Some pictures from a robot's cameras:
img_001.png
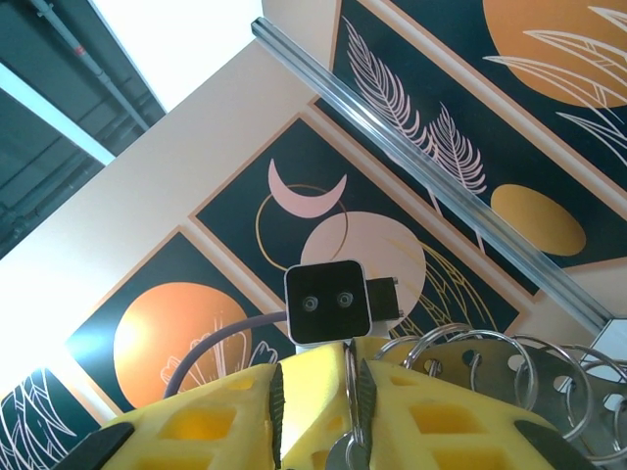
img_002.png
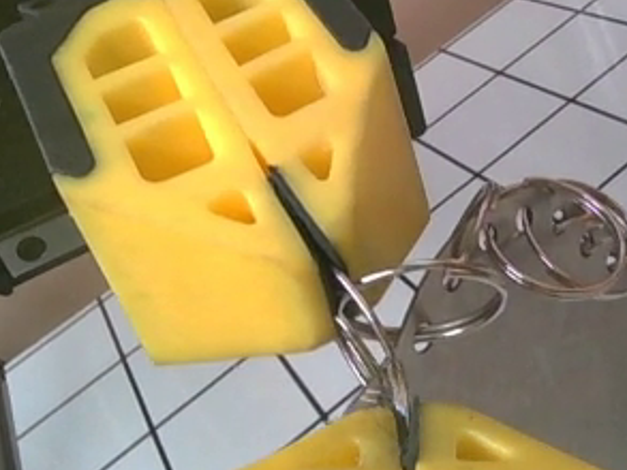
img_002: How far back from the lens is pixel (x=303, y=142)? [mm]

about 114 mm

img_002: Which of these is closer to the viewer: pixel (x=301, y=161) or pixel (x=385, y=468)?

pixel (x=385, y=468)

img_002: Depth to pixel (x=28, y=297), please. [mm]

about 820 mm

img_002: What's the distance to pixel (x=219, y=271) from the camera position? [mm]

about 111 mm

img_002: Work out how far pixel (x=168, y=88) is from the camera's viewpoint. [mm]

about 128 mm

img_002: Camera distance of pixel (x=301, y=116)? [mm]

about 117 mm

